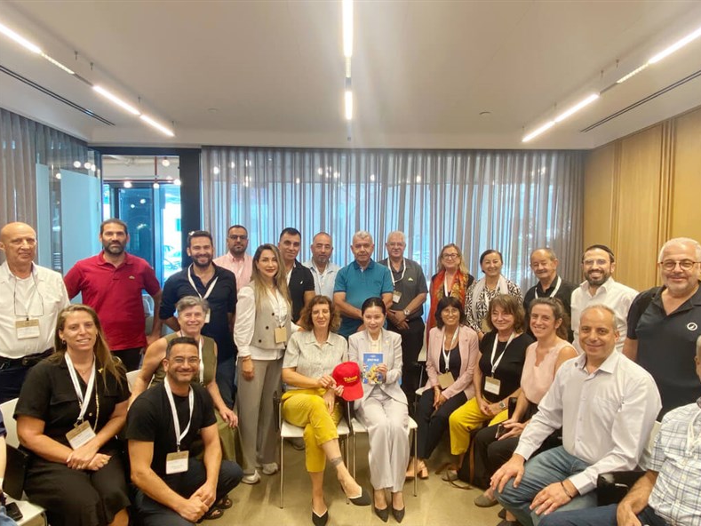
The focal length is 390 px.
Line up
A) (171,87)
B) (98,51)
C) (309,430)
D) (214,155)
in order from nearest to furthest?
(309,430)
(98,51)
(171,87)
(214,155)

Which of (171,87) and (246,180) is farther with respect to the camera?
(246,180)

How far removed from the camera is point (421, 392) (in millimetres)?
3066

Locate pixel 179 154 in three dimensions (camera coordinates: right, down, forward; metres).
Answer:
(-2.35, -1.50, 5.38)

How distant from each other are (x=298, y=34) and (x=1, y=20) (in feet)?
6.18

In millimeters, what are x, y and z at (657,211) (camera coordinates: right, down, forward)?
(3339, -557, 4261)

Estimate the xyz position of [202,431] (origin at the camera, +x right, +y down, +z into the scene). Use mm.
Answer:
(-792, 899, 2093)

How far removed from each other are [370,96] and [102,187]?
4019 mm

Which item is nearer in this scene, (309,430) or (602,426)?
(602,426)

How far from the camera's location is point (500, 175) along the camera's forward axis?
18.4 ft

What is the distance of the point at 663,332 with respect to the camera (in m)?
2.11

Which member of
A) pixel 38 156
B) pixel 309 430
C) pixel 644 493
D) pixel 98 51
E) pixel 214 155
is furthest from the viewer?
pixel 214 155

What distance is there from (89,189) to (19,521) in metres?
4.46

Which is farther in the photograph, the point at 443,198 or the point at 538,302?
the point at 443,198

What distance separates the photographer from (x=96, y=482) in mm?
1867

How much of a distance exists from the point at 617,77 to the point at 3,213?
5.73 m

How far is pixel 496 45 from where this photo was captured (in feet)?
9.41

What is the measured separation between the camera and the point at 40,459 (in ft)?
6.09

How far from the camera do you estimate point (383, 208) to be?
18.4 ft

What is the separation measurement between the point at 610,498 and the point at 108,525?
90.0 inches

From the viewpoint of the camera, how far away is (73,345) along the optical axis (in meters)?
1.96

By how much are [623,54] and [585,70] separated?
12.0 inches

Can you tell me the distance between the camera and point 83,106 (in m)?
4.19
